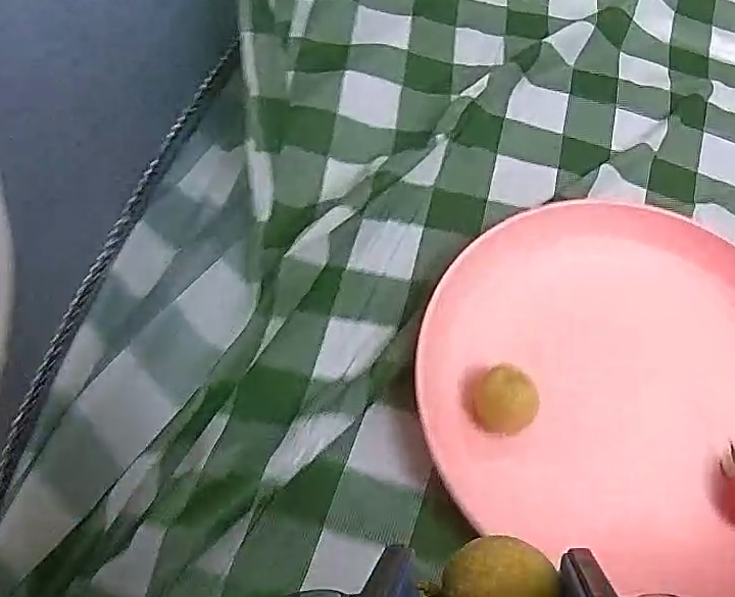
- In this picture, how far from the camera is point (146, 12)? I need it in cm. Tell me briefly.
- Point (146, 12) has a depth from the camera of 28.6 cm.
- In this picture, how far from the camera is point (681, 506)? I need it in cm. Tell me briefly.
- Point (681, 506) has a depth from the camera of 28.4 cm.
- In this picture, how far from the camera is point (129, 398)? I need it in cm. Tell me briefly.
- Point (129, 398) has a depth from the camera of 27.0 cm.
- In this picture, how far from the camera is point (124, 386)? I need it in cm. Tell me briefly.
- Point (124, 386) has a depth from the camera of 27.1 cm.
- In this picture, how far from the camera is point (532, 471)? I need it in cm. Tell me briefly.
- Point (532, 471) has a depth from the camera of 29.2 cm.
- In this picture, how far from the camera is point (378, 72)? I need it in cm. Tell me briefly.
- Point (378, 72) has a depth from the camera of 40.8 cm.
